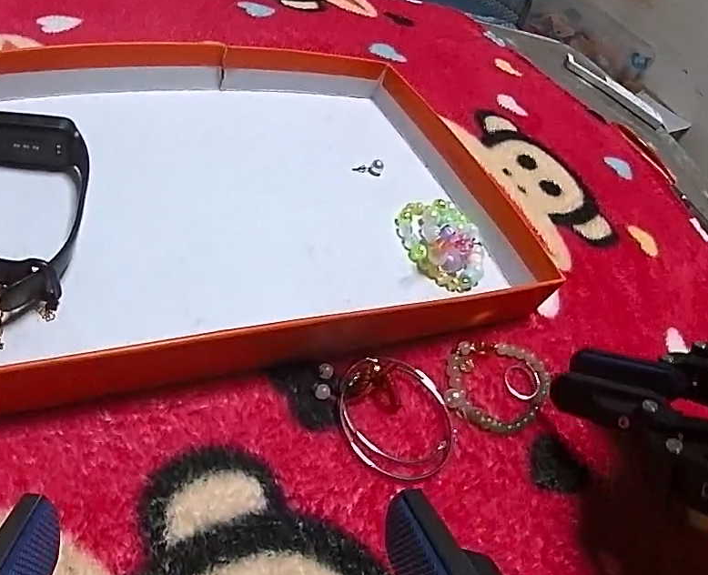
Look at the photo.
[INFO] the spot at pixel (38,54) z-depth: 236 mm
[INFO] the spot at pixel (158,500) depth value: 153 mm
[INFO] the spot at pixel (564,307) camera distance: 305 mm
